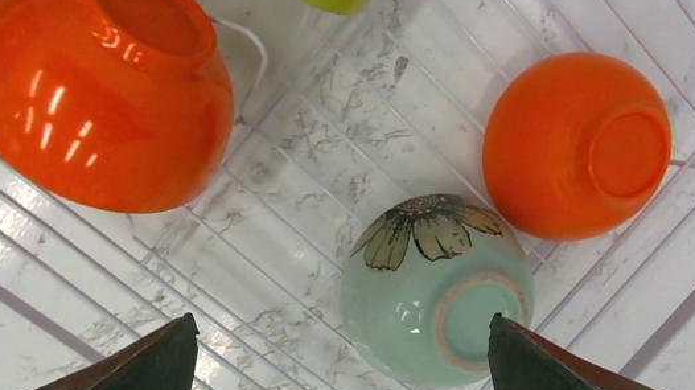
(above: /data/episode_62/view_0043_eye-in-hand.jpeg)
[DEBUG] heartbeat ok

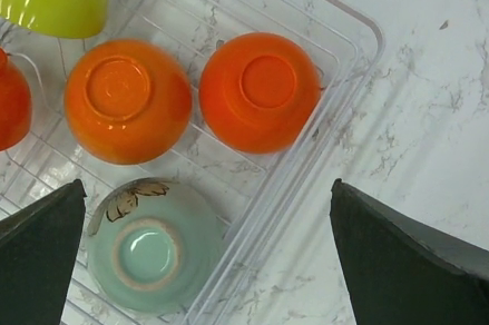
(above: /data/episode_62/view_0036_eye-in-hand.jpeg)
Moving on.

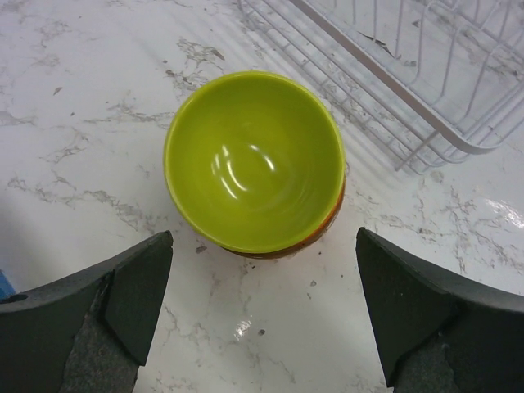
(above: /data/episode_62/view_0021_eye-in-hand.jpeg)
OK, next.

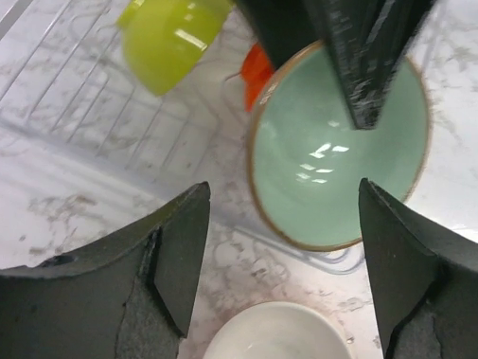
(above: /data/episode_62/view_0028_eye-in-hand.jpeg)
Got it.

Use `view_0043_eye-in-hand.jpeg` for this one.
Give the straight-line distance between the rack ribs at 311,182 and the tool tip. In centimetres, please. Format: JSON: {"estimate_cm": 18.4}
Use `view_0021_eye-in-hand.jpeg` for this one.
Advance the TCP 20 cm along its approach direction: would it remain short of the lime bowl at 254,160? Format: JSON {"estimate": false}
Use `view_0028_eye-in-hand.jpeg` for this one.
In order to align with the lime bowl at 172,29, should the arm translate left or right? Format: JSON {"estimate": "left"}
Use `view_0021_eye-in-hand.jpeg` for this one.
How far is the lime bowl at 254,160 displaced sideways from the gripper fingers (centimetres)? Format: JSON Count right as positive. {"right_cm": -0.7}
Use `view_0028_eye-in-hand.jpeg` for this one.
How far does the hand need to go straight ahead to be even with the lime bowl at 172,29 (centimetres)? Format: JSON {"estimate_cm": 16.9}
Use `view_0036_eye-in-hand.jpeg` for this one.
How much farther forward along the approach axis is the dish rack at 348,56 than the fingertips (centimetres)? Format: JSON {"estimate_cm": 26.0}
